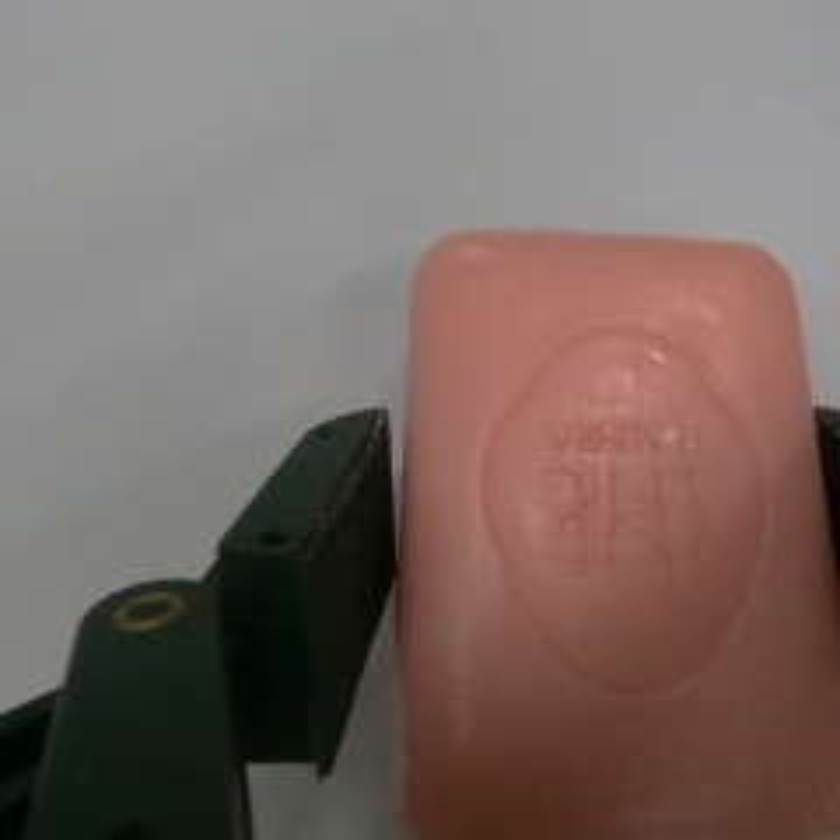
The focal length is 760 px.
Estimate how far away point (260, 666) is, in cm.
6.6
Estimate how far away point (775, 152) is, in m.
0.14
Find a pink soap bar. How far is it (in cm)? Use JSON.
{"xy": [628, 691], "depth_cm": 7.0}
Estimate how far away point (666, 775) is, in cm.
6.9
